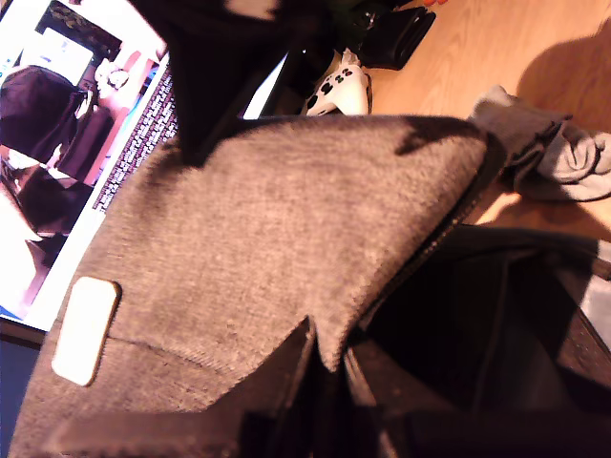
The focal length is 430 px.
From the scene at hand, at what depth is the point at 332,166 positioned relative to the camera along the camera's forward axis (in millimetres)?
147

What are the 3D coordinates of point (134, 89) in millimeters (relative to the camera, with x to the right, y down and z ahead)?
(-219, -179, 535)

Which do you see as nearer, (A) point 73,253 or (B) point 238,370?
(B) point 238,370

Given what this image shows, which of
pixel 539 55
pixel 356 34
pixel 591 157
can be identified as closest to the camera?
pixel 591 157

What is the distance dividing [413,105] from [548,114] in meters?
0.209

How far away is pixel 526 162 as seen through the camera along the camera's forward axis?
370mm

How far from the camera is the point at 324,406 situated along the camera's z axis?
106mm

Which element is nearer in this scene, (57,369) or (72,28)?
(57,369)

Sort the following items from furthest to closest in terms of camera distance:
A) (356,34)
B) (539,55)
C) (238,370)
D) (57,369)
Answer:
(356,34), (539,55), (57,369), (238,370)

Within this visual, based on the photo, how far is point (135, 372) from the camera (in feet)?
0.546

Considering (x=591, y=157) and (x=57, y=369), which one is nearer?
(x=57, y=369)

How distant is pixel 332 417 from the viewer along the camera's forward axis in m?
0.105

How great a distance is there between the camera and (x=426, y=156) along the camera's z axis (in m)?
0.124

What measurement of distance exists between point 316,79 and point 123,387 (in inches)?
25.23

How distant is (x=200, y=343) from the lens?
0.507 ft

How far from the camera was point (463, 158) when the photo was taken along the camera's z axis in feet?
0.385

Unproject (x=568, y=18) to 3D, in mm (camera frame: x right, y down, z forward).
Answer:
(250, -210, 421)

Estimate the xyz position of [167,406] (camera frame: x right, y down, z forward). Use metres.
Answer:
(-0.050, 0.059, 0.149)

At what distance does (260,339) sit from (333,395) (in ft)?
0.137

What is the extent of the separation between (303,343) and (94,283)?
13.2 cm

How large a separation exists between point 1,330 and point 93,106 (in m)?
0.281

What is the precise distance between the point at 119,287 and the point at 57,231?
1.278ft

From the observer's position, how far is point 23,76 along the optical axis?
48.2 centimetres
